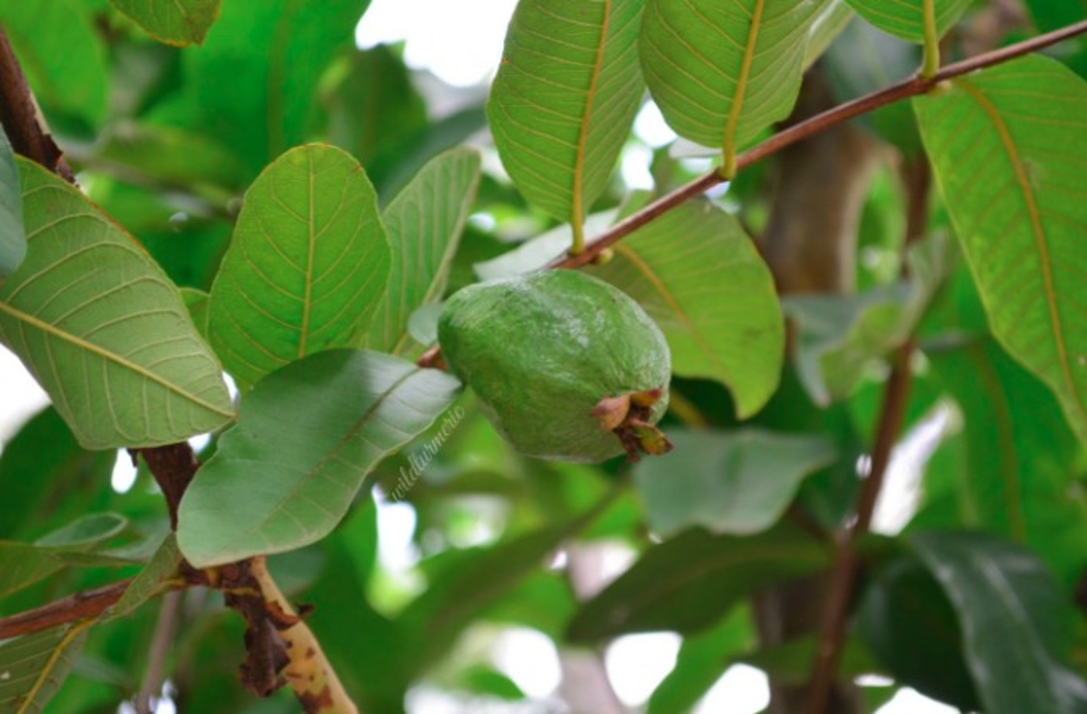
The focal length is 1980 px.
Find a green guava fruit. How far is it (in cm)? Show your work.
Location: (560, 364)
Endpoints: (447, 305), (670, 445)
Size in the image = √((670 − 447)² + (445 − 305)²) = 263 px
Real size ≈ 6.8 cm
Depth = focal length × real size ÷ size in the image = 1980 × 6.8 ÷ 263 = 51.2 cm
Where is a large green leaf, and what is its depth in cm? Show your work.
Location: (305, 453)
Endpoints: (184, 549), (413, 367)
Size in the image = √((413 − 184)² + (549 − 367)²) = 293 px
Real size ≈ 7.4 cm
Depth = focal length × real size ÷ size in the image = 1980 × 7.4 ÷ 293 = 50.0 cm
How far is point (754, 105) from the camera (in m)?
0.553
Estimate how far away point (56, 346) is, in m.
0.502
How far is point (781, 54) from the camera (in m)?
0.540
